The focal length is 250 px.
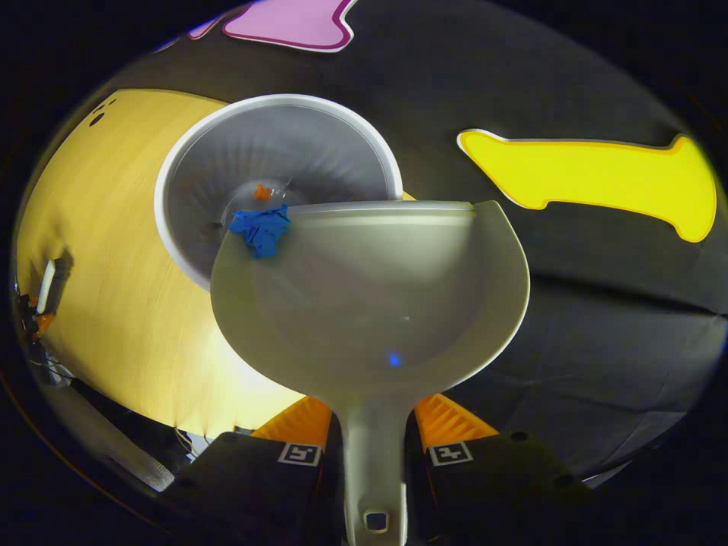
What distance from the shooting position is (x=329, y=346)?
0.525 ft

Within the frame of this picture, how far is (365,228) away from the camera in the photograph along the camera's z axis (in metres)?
0.18

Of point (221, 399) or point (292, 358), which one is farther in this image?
point (221, 399)

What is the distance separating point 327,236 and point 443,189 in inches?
8.70

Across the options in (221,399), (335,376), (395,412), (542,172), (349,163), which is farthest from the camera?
(221,399)

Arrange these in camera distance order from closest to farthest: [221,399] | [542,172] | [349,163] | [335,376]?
1. [335,376]
2. [542,172]
3. [349,163]
4. [221,399]

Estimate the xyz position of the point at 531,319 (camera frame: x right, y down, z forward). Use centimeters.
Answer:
(36.8, 11.5, 43.5)

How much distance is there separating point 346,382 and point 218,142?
0.26 m

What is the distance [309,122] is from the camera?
206 mm

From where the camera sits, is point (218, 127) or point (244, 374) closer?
point (218, 127)

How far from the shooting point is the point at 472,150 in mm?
198

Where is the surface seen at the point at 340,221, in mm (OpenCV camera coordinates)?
(-19, -47, 187)

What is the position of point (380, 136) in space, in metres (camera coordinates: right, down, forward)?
(0.016, -0.162, 0.216)

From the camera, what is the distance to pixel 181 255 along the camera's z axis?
148 millimetres

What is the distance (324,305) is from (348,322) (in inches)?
0.93

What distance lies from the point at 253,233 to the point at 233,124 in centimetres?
13.2

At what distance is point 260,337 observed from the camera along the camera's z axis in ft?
0.48

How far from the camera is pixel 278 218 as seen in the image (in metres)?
0.18

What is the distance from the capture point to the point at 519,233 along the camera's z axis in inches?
12.47

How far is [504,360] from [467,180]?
0.47 metres

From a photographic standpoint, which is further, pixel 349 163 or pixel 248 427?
pixel 248 427

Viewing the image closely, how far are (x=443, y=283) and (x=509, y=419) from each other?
582mm

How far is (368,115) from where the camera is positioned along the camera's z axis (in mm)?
218
